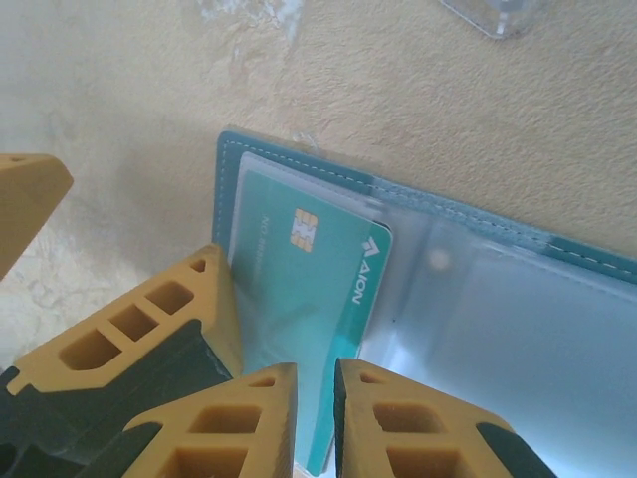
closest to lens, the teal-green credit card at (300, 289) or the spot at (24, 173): the teal-green credit card at (300, 289)
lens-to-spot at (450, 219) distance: 10 cm
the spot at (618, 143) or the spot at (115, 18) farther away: the spot at (115, 18)
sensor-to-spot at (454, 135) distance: 9 cm
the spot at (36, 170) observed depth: 16 cm
